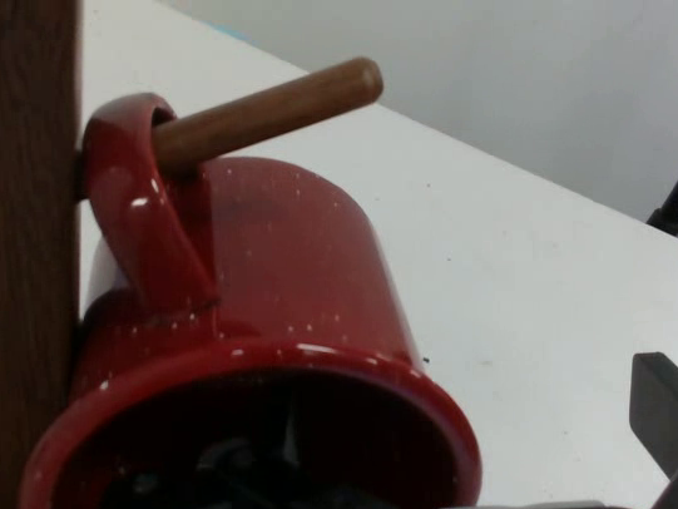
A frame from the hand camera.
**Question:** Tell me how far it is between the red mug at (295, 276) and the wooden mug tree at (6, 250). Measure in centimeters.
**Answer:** 5.8 centimeters

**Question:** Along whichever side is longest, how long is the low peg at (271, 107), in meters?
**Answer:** 0.047 meters

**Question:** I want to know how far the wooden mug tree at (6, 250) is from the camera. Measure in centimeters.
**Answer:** 15.1 centimeters

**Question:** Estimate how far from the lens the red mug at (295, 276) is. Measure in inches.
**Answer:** 6.4 inches

